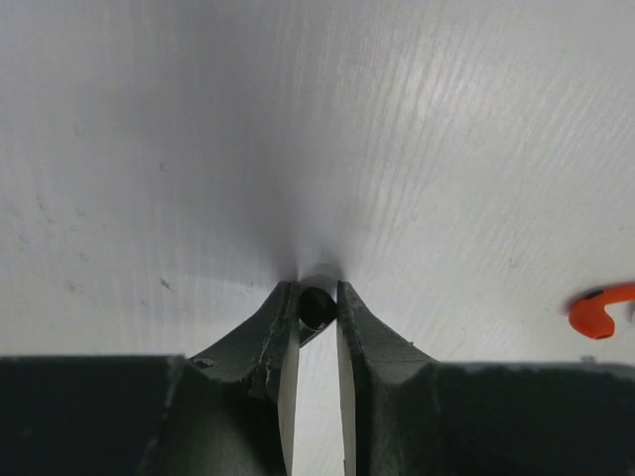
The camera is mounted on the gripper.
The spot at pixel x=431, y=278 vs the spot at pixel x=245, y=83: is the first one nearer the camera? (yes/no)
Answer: No
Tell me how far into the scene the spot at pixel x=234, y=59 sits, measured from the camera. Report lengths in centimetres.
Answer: 10.6 cm
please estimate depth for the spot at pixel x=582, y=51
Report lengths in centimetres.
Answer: 11.0 cm
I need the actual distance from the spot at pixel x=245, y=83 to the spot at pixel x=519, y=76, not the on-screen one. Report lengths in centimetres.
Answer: 8.0 cm
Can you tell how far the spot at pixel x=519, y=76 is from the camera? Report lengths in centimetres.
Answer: 11.3 cm
